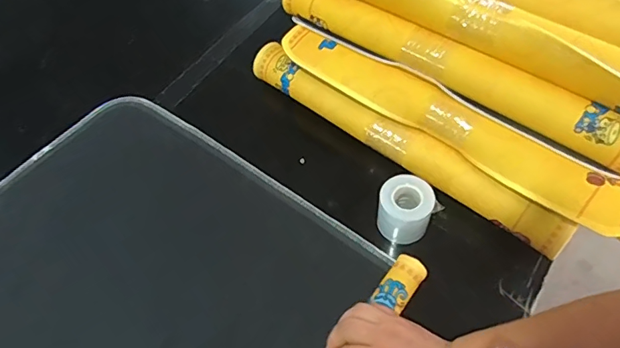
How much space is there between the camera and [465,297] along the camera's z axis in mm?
556

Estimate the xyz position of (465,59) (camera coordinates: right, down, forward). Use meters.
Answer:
(0.191, -0.142, 0.568)

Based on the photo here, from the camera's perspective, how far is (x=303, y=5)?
67.0 centimetres

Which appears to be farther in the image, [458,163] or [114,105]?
[114,105]

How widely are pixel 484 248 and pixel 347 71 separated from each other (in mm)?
298

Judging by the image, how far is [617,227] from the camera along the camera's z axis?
1.591 ft

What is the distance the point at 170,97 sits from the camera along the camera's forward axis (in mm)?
770

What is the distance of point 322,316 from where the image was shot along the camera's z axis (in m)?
0.56

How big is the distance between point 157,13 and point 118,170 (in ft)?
1.26

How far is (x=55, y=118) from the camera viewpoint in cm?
77.1

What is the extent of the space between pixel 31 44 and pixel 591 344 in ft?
3.21

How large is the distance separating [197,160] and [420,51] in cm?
35.5

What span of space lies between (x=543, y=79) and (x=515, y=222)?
0.560ft

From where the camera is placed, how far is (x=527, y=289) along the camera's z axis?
1.808 feet

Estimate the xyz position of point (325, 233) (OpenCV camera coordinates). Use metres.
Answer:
(0.020, 0.077, 0.600)

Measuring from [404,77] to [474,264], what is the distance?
0.844 ft

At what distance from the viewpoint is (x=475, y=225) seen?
0.60 metres

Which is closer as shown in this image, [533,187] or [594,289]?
[533,187]

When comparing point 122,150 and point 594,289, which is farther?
point 594,289

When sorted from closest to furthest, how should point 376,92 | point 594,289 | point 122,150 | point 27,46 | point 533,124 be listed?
1. point 533,124
2. point 376,92
3. point 122,150
4. point 27,46
5. point 594,289

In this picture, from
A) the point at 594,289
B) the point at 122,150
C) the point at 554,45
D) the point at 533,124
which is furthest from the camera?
the point at 594,289

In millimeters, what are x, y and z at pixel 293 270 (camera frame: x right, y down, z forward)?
(-21, 122, 583)

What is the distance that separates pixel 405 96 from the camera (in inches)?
24.20
